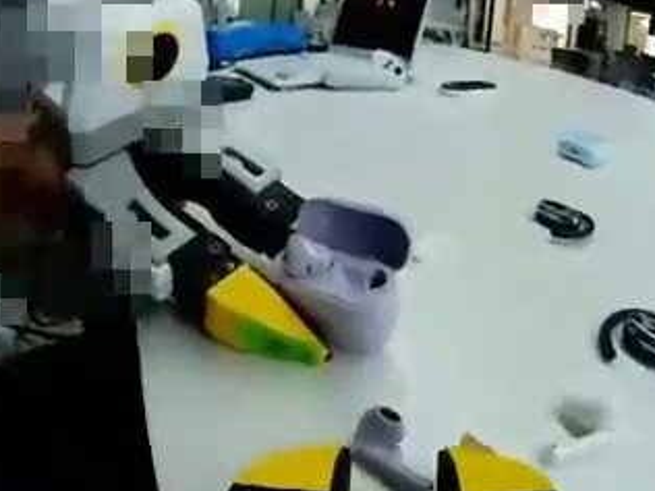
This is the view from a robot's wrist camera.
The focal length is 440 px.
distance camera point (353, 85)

24.6 inches

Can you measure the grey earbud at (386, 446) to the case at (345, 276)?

2.4 inches

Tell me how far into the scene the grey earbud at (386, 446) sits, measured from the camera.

4.9 inches

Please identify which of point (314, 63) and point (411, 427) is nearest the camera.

point (411, 427)

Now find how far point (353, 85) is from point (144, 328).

21.0 inches

